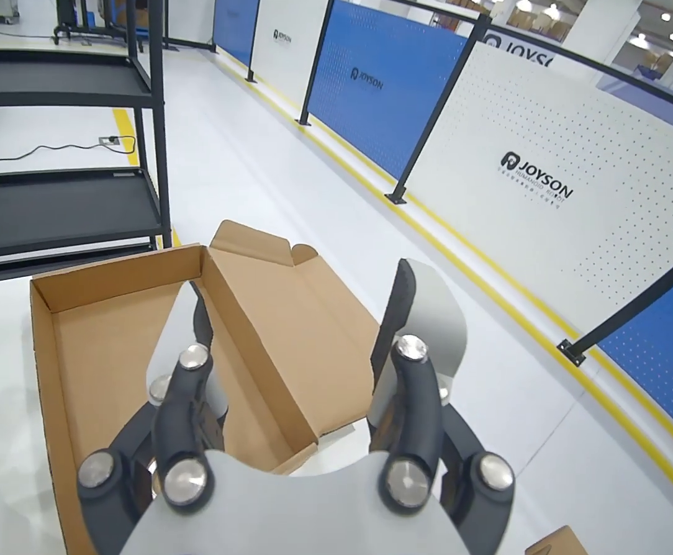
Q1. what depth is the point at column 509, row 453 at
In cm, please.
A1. 102.9 cm

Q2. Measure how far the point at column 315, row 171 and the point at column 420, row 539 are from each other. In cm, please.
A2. 198.6 cm

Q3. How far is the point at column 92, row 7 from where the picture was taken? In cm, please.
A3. 261.5 cm

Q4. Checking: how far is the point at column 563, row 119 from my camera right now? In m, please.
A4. 1.329 m

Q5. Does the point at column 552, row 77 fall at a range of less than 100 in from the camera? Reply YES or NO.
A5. YES

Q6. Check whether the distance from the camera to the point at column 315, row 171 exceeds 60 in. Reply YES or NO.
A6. YES

